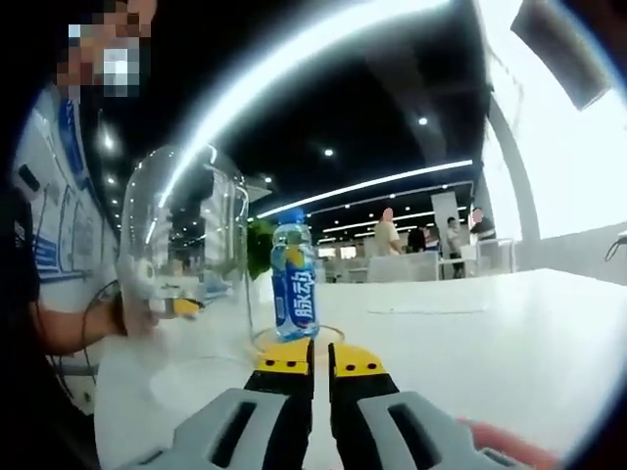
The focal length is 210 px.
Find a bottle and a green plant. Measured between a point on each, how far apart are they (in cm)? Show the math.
Bottle: at (292, 258), depth ~ 29.4 cm
Green plant: at (260, 229), depth ~ 67.2 cm
Difference in the image plane ~ 17.7 cm
Depth difference = 67.2 - 29.4 = 37.8 cm
Total distance = sqrt(difference in the image plane**2 + depth difference**2) = sqrt(17.7**2 + 37.8**2) = 41.7 cm
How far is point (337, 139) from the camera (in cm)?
292.1
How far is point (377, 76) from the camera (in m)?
1.764
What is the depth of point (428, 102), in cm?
204.3
